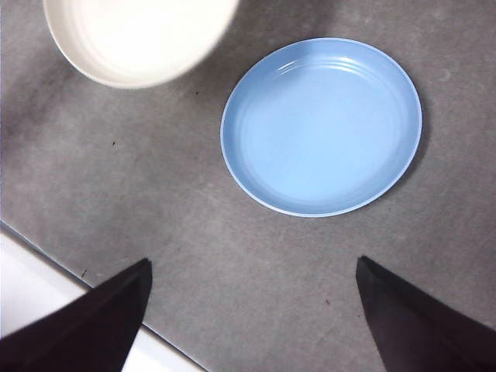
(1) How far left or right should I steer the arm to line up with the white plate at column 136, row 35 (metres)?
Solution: left 0.129 m
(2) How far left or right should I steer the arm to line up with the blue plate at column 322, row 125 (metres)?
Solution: right 0.072 m
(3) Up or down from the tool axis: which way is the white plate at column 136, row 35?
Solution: up
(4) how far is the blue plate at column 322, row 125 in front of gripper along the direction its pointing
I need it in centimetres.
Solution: 26.6 cm
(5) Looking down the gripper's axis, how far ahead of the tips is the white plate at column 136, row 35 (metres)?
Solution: 0.313 m
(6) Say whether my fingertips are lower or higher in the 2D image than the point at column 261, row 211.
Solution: lower
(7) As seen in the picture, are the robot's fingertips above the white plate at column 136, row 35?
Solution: no
